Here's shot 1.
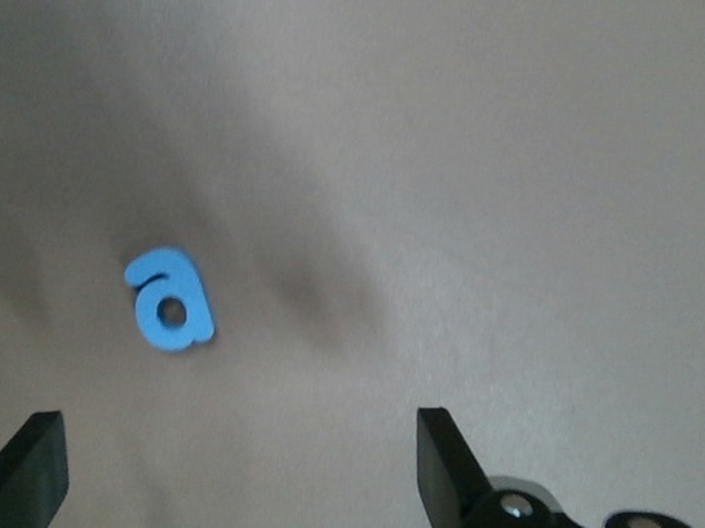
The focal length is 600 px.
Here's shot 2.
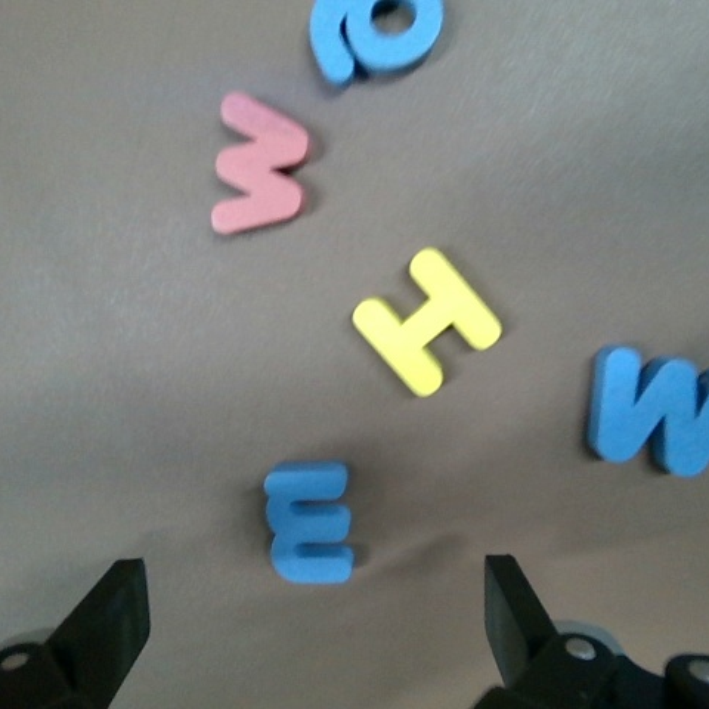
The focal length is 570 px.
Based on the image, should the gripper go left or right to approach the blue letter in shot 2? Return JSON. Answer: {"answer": "right"}
